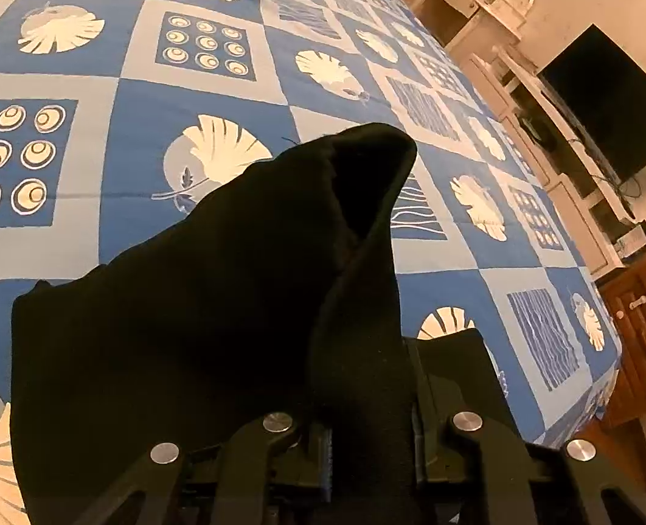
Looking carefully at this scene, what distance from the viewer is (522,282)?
53.3cm

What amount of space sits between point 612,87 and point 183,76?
6.532 ft

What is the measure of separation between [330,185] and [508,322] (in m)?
0.437

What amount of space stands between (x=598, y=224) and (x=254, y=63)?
1684mm

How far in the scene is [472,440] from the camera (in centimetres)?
6.7

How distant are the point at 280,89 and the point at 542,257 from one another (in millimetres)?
554

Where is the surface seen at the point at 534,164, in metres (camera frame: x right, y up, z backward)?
(1.060, 0.502, -1.624)

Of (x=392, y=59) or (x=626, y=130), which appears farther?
(x=626, y=130)

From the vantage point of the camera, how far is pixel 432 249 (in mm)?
452

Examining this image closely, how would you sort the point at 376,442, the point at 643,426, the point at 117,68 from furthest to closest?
the point at 643,426, the point at 117,68, the point at 376,442

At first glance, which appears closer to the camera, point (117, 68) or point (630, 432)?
point (117, 68)

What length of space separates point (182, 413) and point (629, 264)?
6.173 feet

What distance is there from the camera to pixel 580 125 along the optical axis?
148.8cm

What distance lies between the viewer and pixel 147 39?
1.280ft

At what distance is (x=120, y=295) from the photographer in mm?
141

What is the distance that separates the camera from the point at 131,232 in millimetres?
267

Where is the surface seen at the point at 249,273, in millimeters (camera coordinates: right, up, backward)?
(-26, -4, -131)

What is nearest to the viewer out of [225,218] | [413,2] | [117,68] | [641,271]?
[225,218]

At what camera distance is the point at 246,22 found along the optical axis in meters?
0.533

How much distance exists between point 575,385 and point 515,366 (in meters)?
0.178

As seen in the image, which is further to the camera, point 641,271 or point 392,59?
point 641,271

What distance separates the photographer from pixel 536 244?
2.094ft

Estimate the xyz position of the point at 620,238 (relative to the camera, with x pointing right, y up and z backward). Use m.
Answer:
(1.411, 0.114, -1.365)
